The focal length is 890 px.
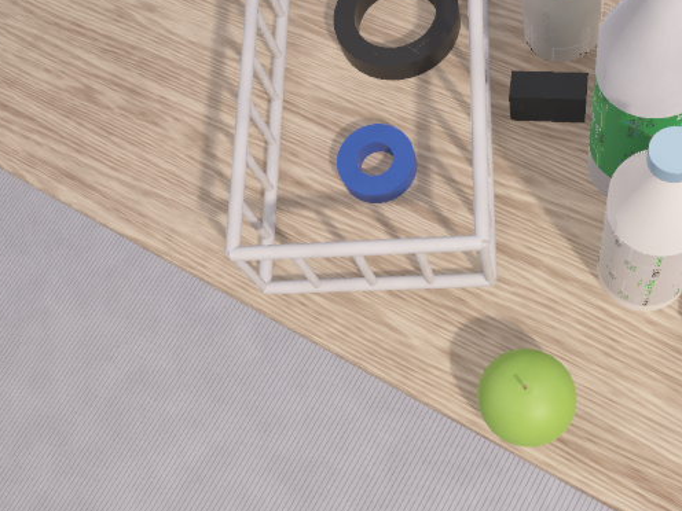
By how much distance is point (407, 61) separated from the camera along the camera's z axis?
0.79 m

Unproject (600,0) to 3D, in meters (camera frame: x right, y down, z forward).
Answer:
(0.210, -0.207, 0.719)

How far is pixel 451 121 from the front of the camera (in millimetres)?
786

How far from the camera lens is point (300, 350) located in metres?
1.67

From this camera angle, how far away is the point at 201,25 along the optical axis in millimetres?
882

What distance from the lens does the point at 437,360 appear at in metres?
0.72

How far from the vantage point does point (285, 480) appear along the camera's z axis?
159.4 centimetres

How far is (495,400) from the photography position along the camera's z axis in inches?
25.07

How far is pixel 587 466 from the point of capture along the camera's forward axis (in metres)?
0.67

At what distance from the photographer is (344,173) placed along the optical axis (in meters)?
0.77
